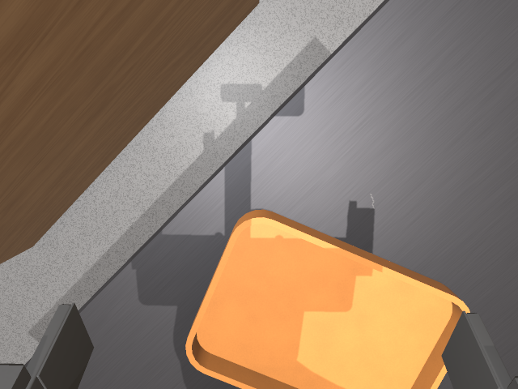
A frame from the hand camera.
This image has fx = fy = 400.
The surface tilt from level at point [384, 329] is 0 deg.
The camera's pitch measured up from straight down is 11 deg.
